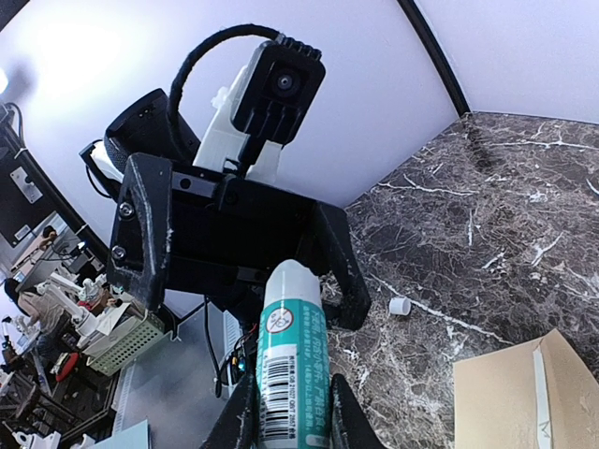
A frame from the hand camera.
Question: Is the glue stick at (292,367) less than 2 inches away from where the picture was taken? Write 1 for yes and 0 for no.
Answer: 0

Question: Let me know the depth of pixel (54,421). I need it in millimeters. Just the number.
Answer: 1873

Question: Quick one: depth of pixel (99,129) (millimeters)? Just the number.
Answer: 626

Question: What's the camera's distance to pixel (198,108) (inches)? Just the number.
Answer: 26

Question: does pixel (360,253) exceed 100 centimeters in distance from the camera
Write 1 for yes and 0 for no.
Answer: 0

